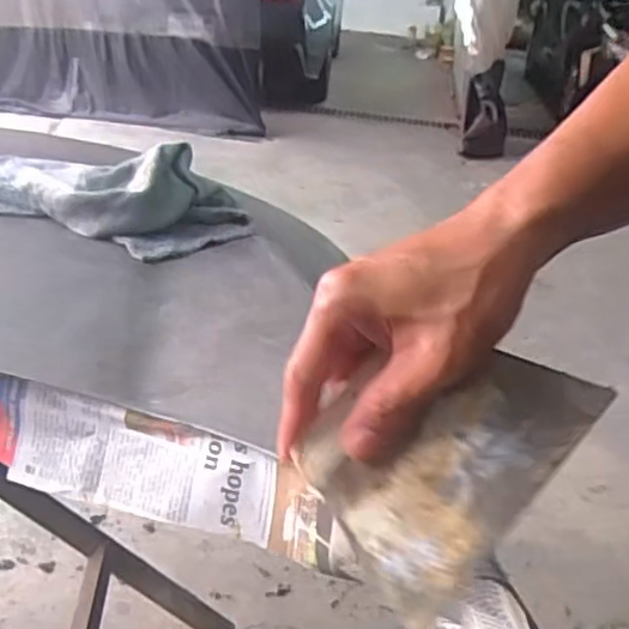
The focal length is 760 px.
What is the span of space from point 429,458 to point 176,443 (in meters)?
0.196

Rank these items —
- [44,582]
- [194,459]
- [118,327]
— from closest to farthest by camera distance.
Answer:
[194,459]
[118,327]
[44,582]

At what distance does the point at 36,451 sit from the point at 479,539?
0.318 meters

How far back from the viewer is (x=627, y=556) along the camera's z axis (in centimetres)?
174.4

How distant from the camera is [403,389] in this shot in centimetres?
33.3

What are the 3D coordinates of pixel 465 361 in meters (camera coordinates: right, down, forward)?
(0.066, 0.021, 0.333)

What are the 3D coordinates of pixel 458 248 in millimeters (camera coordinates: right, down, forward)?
(62, -28, 338)

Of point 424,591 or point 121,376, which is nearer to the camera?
point 424,591

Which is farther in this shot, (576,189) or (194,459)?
(194,459)

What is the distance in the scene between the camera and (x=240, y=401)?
0.490 metres

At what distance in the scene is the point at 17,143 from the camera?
110.3cm

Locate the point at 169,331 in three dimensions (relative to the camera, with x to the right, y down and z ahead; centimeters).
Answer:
(-11.3, 1.4, 58.9)

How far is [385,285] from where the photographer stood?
1.090 ft

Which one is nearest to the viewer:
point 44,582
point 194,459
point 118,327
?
point 194,459

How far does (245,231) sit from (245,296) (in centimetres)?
15.0

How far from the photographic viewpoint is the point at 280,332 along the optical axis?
0.570 metres

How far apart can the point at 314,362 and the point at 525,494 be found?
0.113 metres

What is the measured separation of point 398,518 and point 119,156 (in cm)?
88.0

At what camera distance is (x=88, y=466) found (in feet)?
1.652

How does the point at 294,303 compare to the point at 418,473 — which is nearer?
the point at 418,473

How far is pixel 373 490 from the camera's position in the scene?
35.1cm

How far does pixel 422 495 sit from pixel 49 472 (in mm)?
284

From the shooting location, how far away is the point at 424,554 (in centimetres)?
33.6
